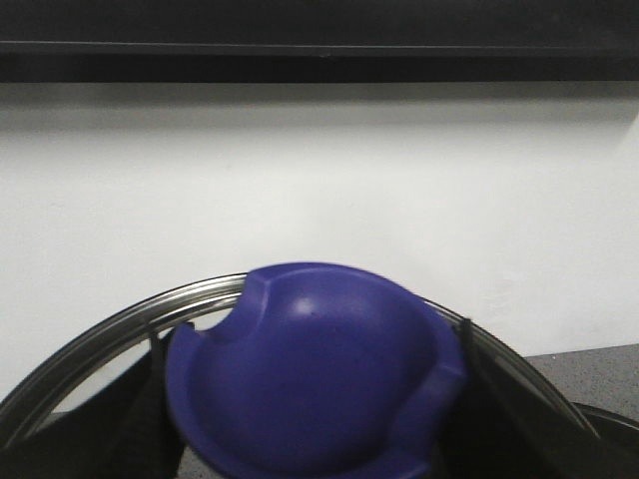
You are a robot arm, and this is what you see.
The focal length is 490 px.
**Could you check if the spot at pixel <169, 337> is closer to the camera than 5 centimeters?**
No

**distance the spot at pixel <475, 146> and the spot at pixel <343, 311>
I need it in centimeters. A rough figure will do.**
They're about 33 centimeters apart.

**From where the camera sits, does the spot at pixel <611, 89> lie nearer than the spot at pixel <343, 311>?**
No

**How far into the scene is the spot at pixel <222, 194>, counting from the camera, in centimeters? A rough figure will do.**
Approximately 39 centimeters.

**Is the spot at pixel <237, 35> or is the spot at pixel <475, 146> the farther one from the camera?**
The farther one is the spot at pixel <475, 146>.

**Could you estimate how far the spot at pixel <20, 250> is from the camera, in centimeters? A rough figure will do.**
Looks like 38 centimeters.

